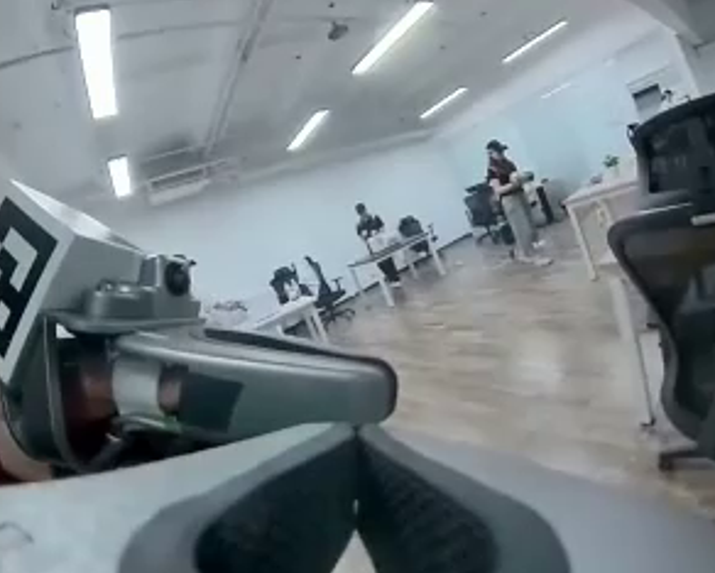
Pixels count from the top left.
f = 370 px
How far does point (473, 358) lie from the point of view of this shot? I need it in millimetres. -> 2850
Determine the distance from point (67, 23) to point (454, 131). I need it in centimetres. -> 624.8
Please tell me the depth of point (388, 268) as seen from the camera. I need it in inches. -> 219.6
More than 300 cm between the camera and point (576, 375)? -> No.
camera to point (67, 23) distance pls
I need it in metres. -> 1.999
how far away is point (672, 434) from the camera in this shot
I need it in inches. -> 48.6
